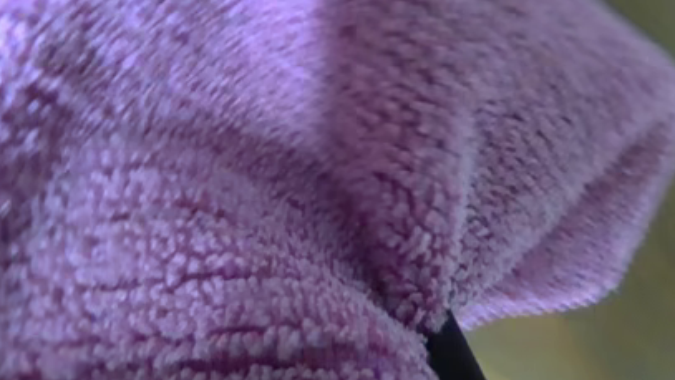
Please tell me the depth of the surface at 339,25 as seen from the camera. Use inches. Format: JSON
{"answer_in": 3.9}
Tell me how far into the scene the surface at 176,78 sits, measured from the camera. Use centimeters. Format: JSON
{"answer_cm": 9.4}
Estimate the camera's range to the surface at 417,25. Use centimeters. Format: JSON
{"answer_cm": 10.3}
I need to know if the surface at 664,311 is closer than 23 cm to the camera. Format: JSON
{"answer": true}
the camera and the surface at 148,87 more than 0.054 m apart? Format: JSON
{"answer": true}
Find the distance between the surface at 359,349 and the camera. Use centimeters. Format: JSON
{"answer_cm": 7.4}
